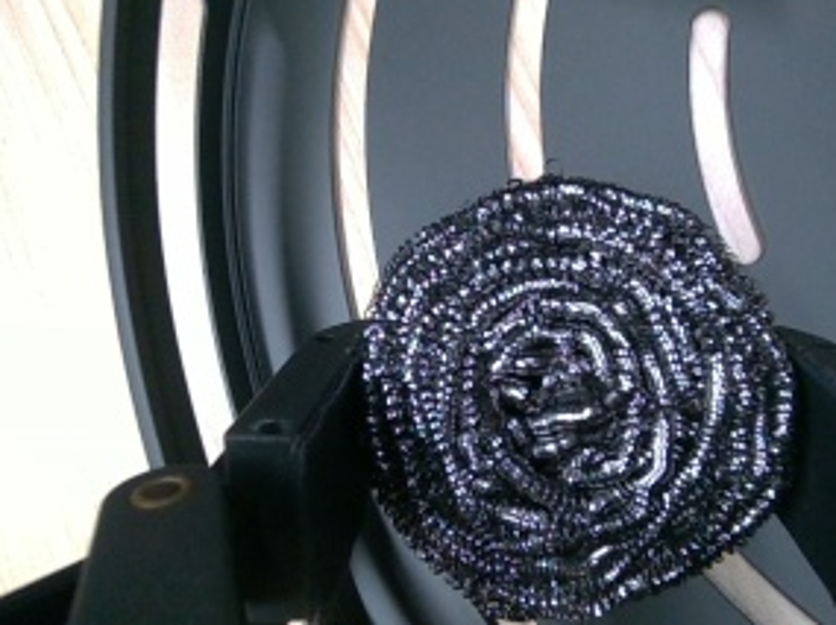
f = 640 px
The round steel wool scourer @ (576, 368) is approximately 47mm in width.
